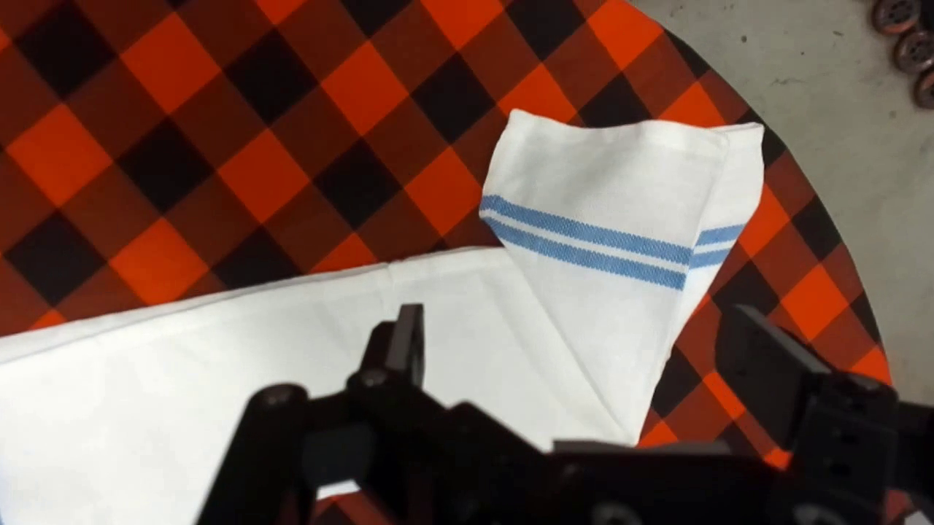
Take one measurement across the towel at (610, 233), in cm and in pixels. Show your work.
Actual size: about 16.9 cm
Edges: (490, 170), (708, 285)
Size in the image = sqrt((708 - 490)^2 + (285 - 170)^2) = 246 px
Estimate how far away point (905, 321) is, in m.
1.239
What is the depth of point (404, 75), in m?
0.332
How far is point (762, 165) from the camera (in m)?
0.376
